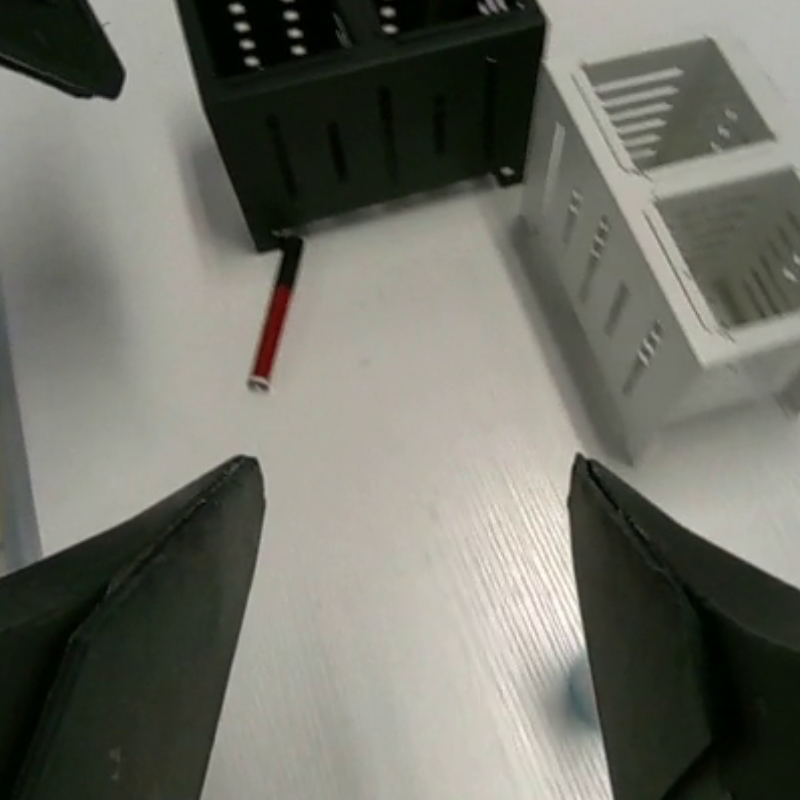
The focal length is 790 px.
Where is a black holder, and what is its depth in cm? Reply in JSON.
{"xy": [358, 67], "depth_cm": 40.6}
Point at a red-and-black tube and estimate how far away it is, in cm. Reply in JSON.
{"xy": [272, 328], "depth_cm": 48.1}
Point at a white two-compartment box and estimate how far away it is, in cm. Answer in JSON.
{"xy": [702, 234], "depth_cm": 40.9}
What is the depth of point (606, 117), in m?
0.389
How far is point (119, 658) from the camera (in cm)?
8.5
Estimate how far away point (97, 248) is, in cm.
51.5
